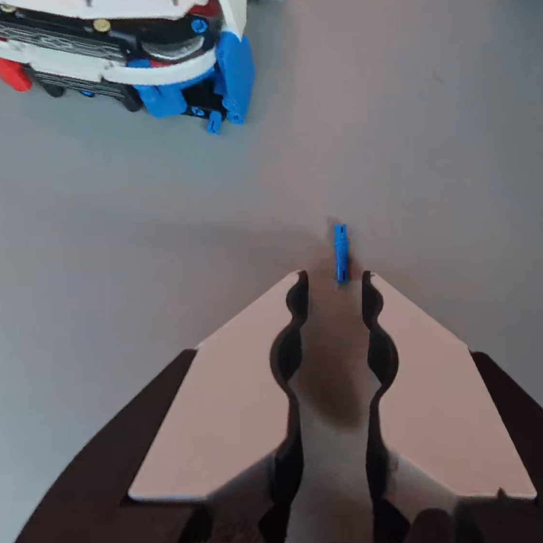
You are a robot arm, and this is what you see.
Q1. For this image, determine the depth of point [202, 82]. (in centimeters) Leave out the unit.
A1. 18

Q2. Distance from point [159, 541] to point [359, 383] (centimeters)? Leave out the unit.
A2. 10

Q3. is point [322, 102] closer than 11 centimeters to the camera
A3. No.

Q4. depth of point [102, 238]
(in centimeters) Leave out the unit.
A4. 17

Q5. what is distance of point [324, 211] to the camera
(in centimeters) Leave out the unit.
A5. 17

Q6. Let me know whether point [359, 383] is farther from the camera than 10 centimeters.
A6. Yes.

